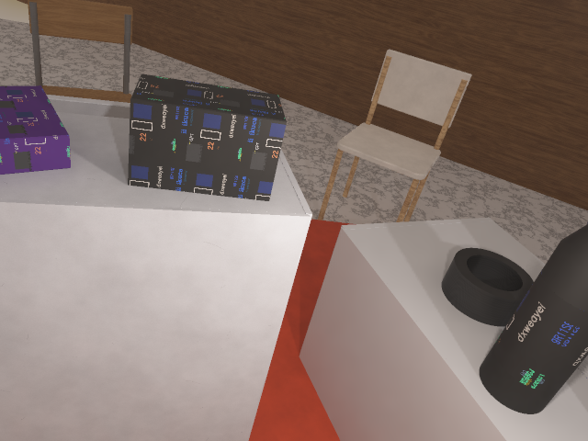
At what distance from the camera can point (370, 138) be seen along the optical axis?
244.4 centimetres

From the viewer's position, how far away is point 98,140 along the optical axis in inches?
17.68

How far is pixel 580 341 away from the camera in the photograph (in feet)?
1.58

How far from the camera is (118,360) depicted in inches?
18.14

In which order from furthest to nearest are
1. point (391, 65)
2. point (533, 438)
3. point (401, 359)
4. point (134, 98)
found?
point (391, 65) > point (401, 359) > point (533, 438) > point (134, 98)

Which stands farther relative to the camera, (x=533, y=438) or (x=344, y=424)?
(x=344, y=424)

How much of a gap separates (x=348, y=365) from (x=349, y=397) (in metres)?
0.05

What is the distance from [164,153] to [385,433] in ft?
1.75

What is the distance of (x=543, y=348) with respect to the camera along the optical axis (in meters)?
0.50

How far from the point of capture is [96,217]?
36.6 centimetres

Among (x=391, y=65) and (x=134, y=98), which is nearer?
(x=134, y=98)

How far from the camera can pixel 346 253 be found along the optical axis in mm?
771

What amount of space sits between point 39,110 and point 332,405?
66.3cm

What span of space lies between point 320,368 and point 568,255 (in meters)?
0.51

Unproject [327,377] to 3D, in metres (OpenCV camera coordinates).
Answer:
(0.058, 0.274, 0.847)

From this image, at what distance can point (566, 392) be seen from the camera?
0.58 metres

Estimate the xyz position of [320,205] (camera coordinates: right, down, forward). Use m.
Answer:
(0.145, -0.085, 2.707)

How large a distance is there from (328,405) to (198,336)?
460 mm

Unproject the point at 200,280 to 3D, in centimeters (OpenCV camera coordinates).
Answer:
(-8.4, 5.4, 42.8)

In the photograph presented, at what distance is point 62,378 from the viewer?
0.46 metres

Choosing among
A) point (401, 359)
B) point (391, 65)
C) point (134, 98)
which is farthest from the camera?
point (391, 65)

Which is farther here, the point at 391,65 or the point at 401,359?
the point at 391,65

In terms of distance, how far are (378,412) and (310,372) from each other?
216mm
